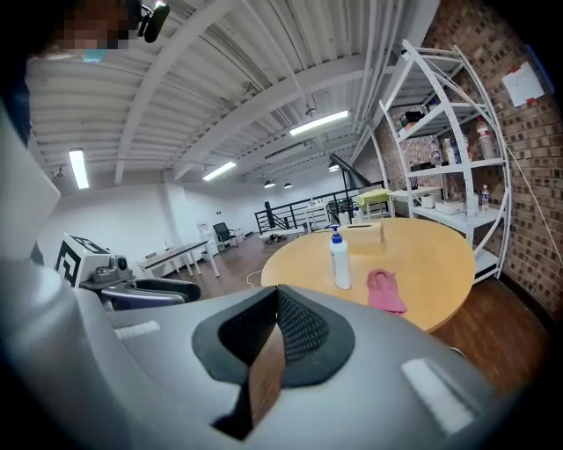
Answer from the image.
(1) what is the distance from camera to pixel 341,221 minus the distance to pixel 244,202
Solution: -4.5 m
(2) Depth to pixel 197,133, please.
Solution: 2.2 m
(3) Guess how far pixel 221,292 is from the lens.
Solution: 1.8 m
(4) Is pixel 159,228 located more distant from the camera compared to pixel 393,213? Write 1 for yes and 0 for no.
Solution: 1
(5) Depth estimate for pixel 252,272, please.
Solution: 2.3 m
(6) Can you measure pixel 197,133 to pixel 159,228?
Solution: 2.6 m
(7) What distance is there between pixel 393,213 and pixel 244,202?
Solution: 5.0 m
